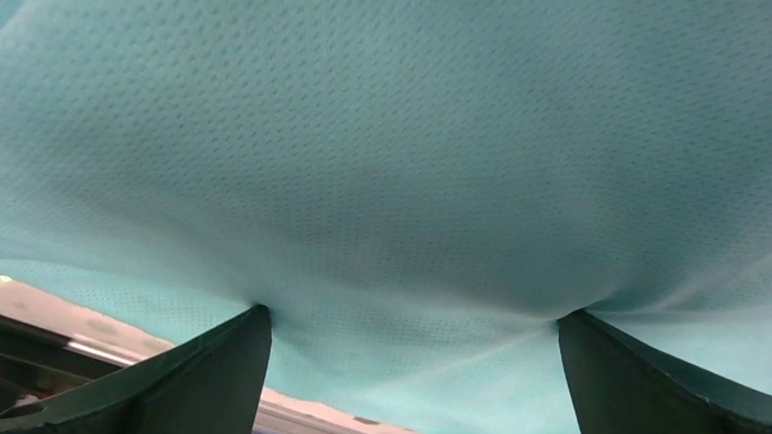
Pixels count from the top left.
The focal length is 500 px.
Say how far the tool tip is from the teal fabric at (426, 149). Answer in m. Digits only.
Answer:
0.069
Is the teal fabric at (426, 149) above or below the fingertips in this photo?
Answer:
above
